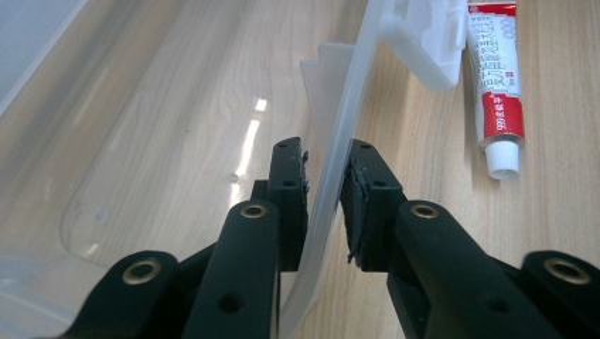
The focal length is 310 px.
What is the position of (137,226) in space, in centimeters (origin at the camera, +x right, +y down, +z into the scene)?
(-10.1, 3.5, 19.0)

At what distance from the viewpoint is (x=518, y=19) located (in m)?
0.209

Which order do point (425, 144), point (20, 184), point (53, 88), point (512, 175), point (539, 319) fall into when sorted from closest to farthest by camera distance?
point (539, 319)
point (512, 175)
point (425, 144)
point (20, 184)
point (53, 88)

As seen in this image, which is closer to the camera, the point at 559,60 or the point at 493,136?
the point at 493,136

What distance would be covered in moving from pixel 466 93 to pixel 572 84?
0.061m

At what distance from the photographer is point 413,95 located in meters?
0.198

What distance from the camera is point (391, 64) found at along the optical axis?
210 mm

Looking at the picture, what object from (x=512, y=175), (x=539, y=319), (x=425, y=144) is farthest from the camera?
(x=425, y=144)

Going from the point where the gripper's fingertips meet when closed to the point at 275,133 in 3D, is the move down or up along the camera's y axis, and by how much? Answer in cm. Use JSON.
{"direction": "up", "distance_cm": 2.6}

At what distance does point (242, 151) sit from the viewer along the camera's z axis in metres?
0.200

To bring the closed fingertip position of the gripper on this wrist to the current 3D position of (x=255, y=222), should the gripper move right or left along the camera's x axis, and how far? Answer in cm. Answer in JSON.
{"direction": "left", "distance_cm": 2.0}

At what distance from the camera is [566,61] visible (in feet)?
0.628

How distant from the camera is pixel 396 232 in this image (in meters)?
0.076

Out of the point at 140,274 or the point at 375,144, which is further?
the point at 375,144

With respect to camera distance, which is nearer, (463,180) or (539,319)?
(539,319)

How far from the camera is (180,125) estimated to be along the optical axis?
21.6cm

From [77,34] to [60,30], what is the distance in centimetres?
1.9

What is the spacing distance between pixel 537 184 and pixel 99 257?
0.256 metres

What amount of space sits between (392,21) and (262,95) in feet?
0.416

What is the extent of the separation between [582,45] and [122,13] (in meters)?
0.354

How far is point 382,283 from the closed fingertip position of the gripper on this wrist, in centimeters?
8.0

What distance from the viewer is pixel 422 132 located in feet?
0.614

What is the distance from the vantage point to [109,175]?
0.681ft

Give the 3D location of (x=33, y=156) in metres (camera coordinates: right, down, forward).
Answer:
(-0.196, -0.010, 0.224)

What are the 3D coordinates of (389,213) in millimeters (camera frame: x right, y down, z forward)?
(24, 12, 81)

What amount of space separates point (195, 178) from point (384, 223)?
146 mm

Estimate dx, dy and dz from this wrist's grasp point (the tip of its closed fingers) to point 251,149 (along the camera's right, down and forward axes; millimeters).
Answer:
(-42, -15, 89)
